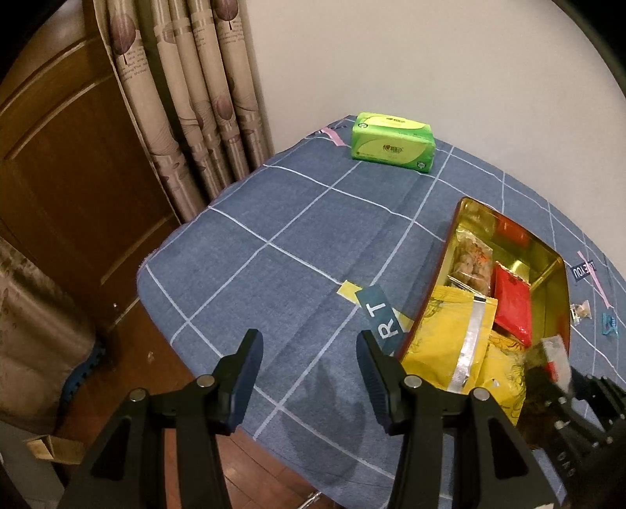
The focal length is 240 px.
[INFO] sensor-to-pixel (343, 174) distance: 0.344 meters
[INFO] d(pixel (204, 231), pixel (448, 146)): 0.496 meters
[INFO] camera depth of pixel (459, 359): 0.143 meters
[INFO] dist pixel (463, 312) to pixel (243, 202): 0.299 meters
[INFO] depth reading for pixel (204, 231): 0.294 meters
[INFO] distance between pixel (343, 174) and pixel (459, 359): 0.297 meters
